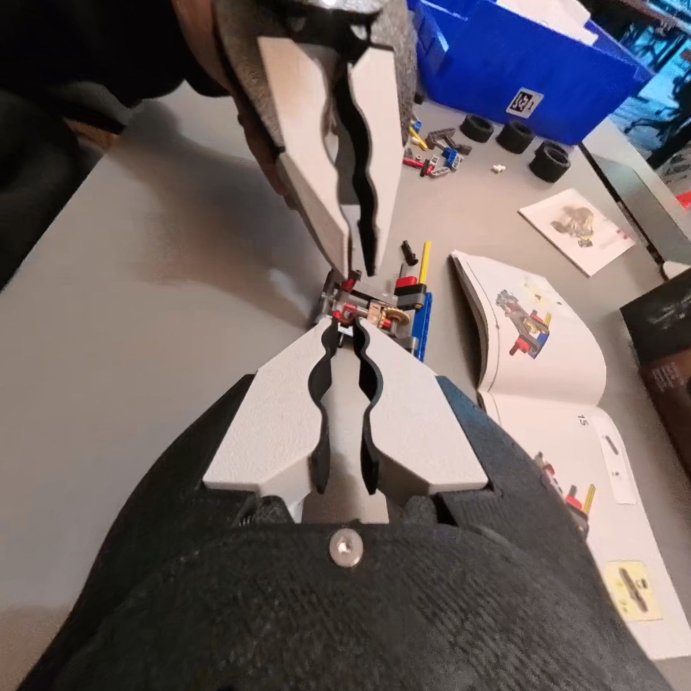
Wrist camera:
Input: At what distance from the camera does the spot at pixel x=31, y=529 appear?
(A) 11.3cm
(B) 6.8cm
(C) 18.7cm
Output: A
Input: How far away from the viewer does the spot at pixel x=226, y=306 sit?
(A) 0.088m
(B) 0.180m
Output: B
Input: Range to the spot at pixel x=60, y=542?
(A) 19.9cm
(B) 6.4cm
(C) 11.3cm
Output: C
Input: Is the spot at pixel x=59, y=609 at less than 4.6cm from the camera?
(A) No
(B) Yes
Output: A
